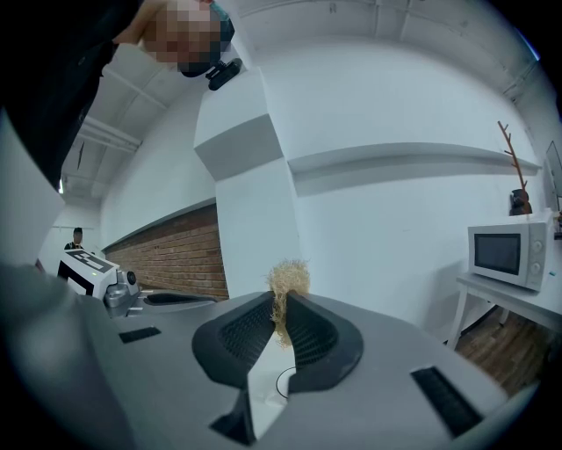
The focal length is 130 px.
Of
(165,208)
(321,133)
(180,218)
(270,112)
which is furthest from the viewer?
(180,218)

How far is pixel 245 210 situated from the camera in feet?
1.945

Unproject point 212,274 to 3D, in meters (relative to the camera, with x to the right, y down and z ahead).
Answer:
(-0.488, 0.355, 0.845)

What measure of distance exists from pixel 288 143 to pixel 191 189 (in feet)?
2.180

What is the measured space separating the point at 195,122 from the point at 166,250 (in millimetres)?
1143

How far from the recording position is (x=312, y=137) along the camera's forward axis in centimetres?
54.7

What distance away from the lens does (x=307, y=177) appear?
69.7 centimetres

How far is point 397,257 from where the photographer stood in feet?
1.838

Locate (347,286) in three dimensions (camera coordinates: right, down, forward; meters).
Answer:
(0.344, 0.329, 0.621)

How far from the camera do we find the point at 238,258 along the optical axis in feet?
1.947

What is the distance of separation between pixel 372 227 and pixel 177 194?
1.245 meters

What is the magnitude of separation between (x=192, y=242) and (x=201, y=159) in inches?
25.22

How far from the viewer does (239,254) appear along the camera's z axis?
593 millimetres

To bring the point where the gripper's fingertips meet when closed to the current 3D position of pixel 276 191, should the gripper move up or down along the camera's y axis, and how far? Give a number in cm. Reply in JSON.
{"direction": "up", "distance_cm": 19.6}

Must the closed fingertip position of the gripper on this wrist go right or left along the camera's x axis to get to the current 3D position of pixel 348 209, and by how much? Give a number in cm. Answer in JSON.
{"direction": "right", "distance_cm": 34.8}

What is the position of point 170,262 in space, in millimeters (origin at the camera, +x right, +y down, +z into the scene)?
(-1005, 343, 971)

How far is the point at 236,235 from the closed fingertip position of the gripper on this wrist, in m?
0.535

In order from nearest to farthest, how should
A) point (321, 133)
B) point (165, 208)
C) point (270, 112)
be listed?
point (270, 112) → point (321, 133) → point (165, 208)

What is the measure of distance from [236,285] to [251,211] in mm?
363

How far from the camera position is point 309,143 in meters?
0.549

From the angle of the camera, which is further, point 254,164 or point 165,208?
point 165,208

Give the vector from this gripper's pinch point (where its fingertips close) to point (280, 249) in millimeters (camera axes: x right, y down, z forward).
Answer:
(1, 49, 434)

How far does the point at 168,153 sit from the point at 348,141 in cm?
138.0

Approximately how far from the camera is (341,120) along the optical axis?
516 mm

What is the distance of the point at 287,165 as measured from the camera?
0.567 m

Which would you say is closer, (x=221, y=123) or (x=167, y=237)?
(x=221, y=123)

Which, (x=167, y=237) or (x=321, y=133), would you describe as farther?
(x=167, y=237)
